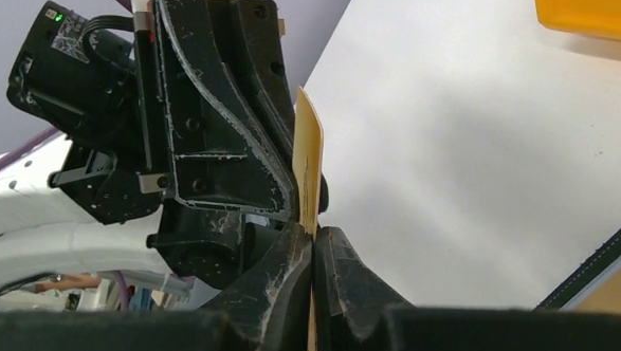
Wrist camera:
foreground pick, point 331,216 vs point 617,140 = point 617,140
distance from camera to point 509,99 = 323 millimeters
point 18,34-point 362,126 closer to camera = point 362,126
